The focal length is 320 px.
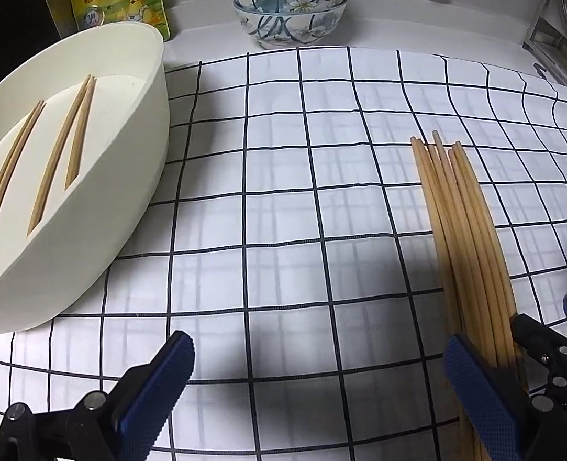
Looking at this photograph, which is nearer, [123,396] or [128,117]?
[123,396]

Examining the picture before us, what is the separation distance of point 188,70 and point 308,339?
265 mm

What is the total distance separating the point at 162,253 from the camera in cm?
19.5

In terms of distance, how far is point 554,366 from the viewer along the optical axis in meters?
0.101

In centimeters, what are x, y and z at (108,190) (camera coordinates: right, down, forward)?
(-9.0, -2.1, 14.7)

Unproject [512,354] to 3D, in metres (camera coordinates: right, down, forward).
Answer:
(0.135, 0.074, 0.144)

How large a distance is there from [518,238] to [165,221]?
0.816ft

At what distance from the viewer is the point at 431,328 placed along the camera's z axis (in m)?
0.162

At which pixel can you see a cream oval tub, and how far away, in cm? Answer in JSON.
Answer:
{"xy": [132, 188], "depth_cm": 17.0}

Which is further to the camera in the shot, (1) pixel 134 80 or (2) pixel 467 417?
(1) pixel 134 80

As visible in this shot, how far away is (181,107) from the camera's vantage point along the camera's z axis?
0.262m

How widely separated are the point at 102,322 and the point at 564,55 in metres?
0.688

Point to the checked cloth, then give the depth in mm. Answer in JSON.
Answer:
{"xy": [294, 209], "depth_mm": 206}

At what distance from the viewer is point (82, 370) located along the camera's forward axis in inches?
6.20

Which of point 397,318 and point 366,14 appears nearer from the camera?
point 397,318

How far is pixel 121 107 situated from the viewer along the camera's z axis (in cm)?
23.9

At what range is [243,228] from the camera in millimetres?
201

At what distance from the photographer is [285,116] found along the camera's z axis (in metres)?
0.249

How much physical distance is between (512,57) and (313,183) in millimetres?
397
